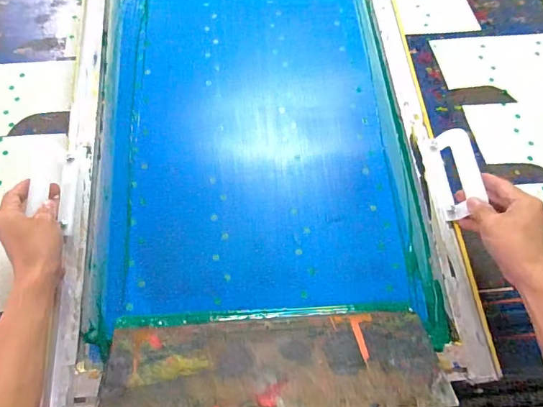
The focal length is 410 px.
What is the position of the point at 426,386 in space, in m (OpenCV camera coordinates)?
(0.160, 0.191, 0.448)

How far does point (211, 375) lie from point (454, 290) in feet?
1.027

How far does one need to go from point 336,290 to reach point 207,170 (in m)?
0.243

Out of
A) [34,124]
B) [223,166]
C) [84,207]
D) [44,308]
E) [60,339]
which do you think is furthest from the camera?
[34,124]

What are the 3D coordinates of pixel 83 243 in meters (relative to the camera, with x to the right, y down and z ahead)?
(-0.245, 0.051, 0.513)

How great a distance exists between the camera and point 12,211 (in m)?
0.447

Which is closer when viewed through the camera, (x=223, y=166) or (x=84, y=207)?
(x=84, y=207)

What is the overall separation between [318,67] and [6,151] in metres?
0.532

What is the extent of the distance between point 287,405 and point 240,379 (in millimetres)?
56

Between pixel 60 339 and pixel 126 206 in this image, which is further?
pixel 126 206

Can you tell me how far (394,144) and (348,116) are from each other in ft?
0.264

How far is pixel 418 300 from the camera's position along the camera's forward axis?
21.19 inches

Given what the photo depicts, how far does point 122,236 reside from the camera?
542 millimetres

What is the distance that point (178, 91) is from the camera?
0.631 meters

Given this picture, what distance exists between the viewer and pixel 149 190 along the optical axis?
568mm

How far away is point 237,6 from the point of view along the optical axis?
70.0 cm

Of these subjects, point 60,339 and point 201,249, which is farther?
point 201,249

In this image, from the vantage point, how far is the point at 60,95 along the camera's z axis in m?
0.700

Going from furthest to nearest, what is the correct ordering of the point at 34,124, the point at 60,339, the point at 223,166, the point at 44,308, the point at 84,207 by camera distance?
the point at 34,124, the point at 223,166, the point at 84,207, the point at 60,339, the point at 44,308

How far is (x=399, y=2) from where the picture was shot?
2.803 feet

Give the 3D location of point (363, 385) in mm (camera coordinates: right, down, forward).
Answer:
(95, 191, 446)

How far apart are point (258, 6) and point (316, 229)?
416mm

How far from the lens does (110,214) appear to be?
54.9cm
